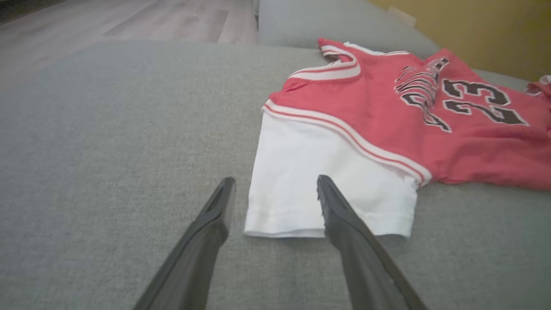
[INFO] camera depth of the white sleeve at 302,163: 17.0 cm
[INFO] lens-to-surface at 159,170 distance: 15.8 cm
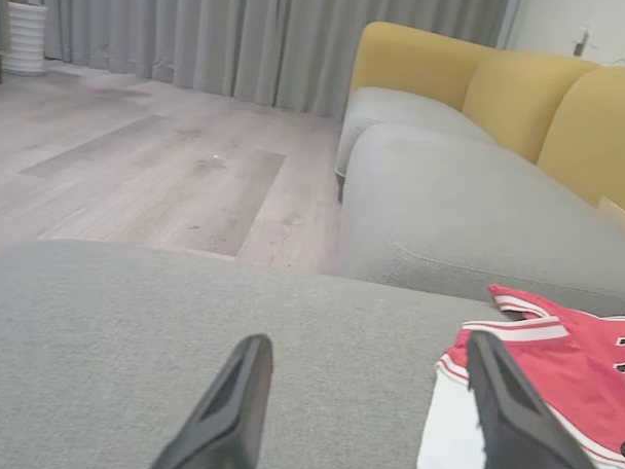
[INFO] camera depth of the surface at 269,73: 375.9 cm
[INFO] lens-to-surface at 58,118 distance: 235.2 cm
